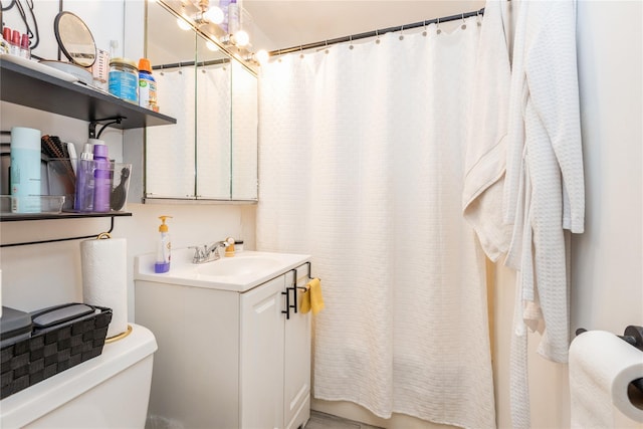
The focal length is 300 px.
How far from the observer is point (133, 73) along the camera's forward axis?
3.19ft

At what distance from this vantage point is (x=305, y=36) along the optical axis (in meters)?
2.25

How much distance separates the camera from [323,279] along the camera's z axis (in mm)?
1750

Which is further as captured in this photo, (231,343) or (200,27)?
(200,27)

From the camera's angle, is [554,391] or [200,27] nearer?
[554,391]

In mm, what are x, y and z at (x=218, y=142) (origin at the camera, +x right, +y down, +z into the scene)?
(-548, -385, 1609)

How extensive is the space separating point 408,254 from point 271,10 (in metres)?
1.76

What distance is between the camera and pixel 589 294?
77cm

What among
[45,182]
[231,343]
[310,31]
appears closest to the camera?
[45,182]

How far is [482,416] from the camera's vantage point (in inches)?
58.5

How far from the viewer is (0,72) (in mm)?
657

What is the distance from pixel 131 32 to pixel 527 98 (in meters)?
1.39

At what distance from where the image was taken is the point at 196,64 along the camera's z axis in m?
1.44

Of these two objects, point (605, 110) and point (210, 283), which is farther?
point (210, 283)

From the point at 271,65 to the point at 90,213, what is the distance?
139 cm

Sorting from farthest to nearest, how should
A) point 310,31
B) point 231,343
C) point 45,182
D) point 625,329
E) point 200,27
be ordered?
1. point 310,31
2. point 200,27
3. point 231,343
4. point 45,182
5. point 625,329

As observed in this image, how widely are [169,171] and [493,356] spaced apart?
180cm

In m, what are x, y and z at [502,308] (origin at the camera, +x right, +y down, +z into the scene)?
(0.86, 0.45, 1.43)

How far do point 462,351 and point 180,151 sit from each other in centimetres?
169

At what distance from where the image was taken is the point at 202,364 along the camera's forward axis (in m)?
1.13

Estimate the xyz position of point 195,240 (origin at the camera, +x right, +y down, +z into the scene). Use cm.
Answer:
(-65, 13, 156)

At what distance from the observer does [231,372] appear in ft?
3.59

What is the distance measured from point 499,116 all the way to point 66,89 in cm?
145
